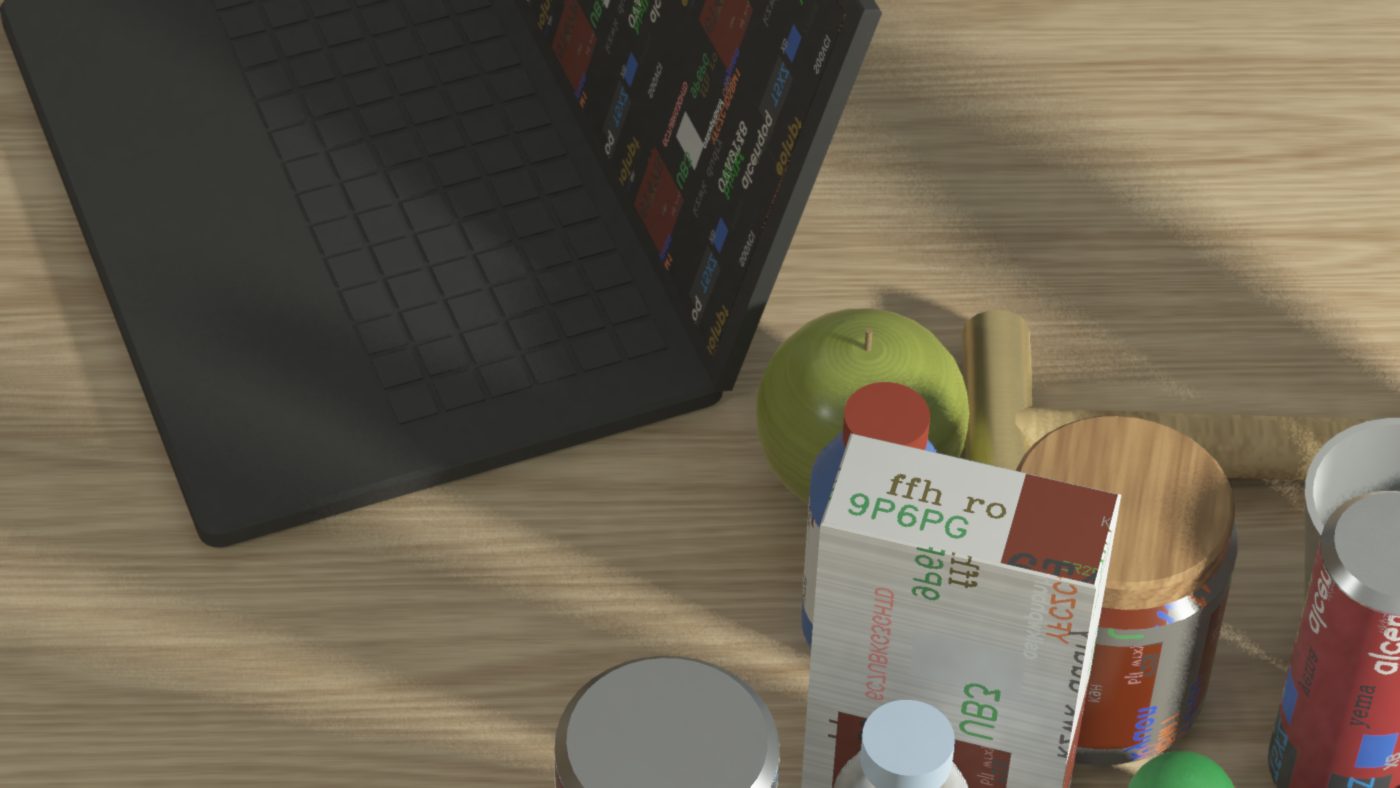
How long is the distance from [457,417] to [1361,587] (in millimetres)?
375

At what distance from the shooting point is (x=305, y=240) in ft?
4.712

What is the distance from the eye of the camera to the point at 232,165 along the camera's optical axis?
146.3 cm

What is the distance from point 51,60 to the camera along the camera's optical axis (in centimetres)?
150.0

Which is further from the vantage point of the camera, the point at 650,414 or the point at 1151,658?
the point at 650,414

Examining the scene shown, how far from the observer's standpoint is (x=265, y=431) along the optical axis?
137.1cm

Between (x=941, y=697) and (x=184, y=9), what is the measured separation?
52.1cm

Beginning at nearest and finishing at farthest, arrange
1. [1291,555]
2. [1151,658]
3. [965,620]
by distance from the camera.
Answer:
1. [965,620]
2. [1151,658]
3. [1291,555]

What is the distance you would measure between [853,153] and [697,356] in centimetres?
14.1

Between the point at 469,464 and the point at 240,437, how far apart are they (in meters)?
0.089

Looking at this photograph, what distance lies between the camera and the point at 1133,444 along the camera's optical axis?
1250mm

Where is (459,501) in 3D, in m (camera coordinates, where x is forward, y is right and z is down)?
(1.365, -0.093, 0.041)

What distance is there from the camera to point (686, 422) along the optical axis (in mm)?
1393

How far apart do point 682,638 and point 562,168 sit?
236 millimetres

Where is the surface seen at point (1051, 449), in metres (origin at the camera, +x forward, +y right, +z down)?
(1.247, 0.124, 0.020)

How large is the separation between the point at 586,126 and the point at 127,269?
0.199 m

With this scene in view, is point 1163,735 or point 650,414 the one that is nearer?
point 1163,735

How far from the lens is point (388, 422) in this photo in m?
1.375

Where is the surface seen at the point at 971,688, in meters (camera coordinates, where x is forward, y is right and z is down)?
(1.183, 0.091, 0.098)

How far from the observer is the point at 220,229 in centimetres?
143.9

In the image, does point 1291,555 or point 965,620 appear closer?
point 965,620

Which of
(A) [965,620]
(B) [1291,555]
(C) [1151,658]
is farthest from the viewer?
(B) [1291,555]

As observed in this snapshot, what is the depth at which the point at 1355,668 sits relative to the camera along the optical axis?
1.204m
